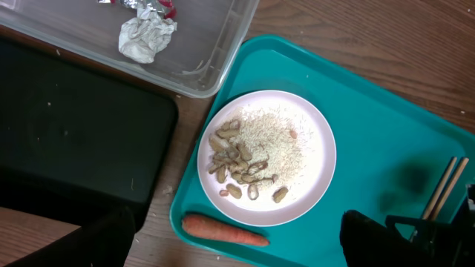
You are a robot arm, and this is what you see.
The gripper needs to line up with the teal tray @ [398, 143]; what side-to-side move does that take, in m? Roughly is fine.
Right 0.24 m

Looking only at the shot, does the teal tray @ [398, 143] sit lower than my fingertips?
No

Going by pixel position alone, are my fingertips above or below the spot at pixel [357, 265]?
Above

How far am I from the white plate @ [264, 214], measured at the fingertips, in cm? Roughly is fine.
26 cm

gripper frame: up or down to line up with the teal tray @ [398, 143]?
Down

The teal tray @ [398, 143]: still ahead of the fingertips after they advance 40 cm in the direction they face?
No

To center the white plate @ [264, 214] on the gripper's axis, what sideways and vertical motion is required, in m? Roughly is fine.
Right 0.04 m / down 0.18 m

